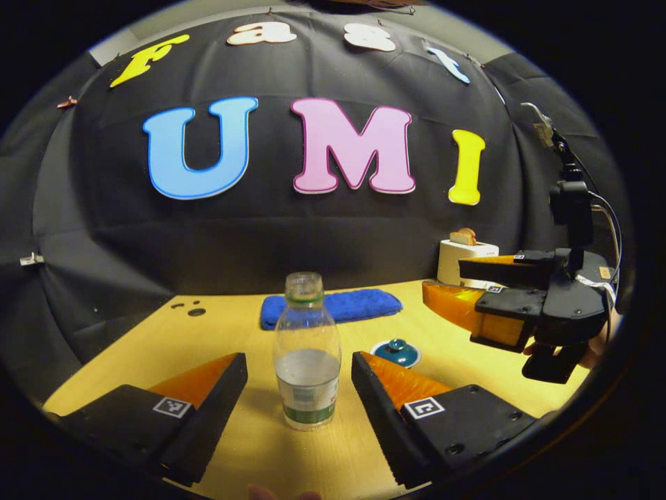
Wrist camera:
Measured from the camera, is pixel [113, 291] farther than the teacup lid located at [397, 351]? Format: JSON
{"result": true}
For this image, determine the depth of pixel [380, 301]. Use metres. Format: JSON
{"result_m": 0.551}
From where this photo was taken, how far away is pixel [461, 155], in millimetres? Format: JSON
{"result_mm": 591}
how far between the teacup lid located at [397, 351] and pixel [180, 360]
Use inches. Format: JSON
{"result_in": 15.3}
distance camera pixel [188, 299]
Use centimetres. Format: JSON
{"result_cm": 56.0}
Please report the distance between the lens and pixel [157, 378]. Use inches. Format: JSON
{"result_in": 8.9}
